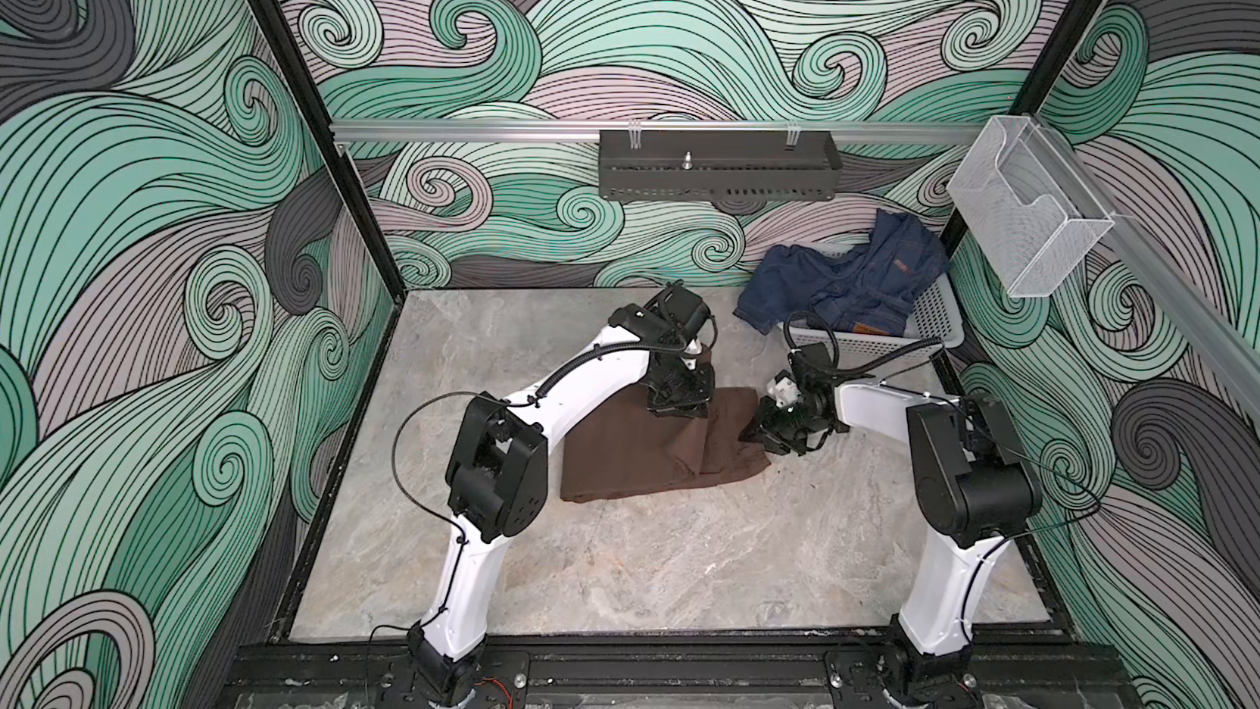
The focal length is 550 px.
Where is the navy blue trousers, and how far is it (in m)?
(902, 253), 1.142 m
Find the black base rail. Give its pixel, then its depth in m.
(276, 670), 0.762 m
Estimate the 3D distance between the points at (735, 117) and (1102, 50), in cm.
53.9
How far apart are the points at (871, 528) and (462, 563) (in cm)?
65.2
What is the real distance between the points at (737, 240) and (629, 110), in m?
0.374
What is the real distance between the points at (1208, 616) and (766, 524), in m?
0.530
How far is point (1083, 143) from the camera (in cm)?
84.8
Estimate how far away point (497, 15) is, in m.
0.855
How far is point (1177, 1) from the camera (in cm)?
70.9
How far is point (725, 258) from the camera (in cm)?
124.7
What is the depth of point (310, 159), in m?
0.969
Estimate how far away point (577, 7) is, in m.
0.851
